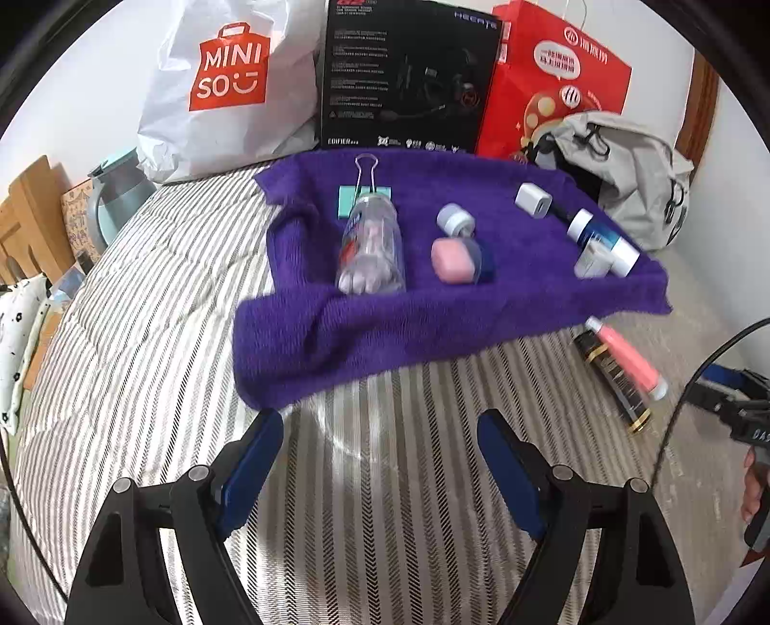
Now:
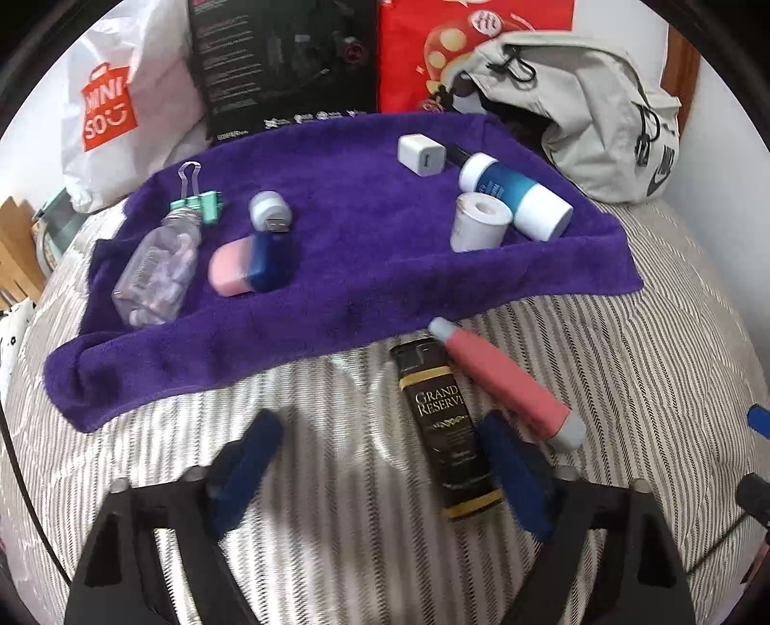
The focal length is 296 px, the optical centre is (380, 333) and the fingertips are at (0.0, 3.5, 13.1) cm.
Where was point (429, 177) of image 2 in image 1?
[539, 220]
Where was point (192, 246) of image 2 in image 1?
[395, 232]
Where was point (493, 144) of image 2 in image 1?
[573, 199]
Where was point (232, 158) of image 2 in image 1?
[381, 164]
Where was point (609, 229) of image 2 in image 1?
[657, 271]
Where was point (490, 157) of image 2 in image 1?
[589, 213]
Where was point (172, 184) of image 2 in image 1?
[316, 170]
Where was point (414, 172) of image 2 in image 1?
[528, 213]
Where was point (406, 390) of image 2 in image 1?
[593, 361]
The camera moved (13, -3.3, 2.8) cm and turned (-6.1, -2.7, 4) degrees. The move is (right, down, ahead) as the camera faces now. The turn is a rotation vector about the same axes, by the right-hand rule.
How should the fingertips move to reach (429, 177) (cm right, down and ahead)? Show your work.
Same point in image 1: (539, 220)
Lens distortion: too large to triangulate
Depth: about 21.1 cm
Right of the camera: about 4.0 cm
Down from the camera: about -12.5 cm
Offset = (right, down, depth) - fingertips = (4.0, -12.5, 21.1) - (0.0, 3.5, 13.1) = (4.0, -16.0, 8.0) cm
Between the fingers? no
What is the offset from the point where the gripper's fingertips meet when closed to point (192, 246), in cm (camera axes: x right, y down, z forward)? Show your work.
Same point in image 1: (395, 232)
Lens distortion: too large to triangulate
Depth: about 15.2 cm
Right of the camera: about -11.7 cm
Down from the camera: about -5.4 cm
Offset = (right, down, depth) - fingertips = (-11.7, -5.4, 15.2) - (0.0, 3.5, 13.1) = (-11.7, -8.9, 2.1) cm
Between the fingers? no
